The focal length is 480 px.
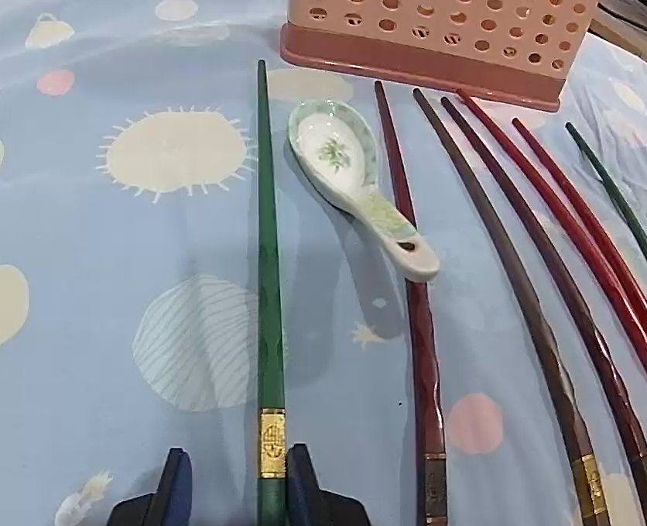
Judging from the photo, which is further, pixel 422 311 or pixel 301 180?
pixel 301 180

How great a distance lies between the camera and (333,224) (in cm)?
17.9

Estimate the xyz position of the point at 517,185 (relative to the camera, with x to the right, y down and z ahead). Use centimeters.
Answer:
(9.5, -4.0, 21.8)

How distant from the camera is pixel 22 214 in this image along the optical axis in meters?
0.160

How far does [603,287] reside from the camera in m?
0.187

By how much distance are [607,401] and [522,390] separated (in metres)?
0.042

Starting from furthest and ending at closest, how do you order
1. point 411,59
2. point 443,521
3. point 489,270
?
point 411,59 > point 489,270 > point 443,521

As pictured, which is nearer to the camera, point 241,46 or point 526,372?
point 526,372

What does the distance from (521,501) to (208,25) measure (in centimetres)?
30.2

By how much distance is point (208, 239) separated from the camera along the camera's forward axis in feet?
0.543

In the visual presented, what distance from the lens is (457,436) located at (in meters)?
0.134

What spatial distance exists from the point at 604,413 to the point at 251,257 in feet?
0.463

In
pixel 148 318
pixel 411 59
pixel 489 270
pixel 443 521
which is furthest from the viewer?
pixel 411 59

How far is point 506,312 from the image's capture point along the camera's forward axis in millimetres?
167

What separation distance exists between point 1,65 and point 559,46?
1.108 ft

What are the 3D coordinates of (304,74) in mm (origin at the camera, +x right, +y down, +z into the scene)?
(-7, -105, 252)

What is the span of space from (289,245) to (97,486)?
0.103 m

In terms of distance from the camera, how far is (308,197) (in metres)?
0.187

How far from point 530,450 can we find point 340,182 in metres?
0.121

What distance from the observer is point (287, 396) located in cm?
13.3

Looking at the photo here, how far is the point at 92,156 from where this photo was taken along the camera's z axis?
7.30 inches

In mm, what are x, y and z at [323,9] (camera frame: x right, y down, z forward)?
(6, -141, 240)

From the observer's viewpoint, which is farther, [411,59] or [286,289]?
[411,59]
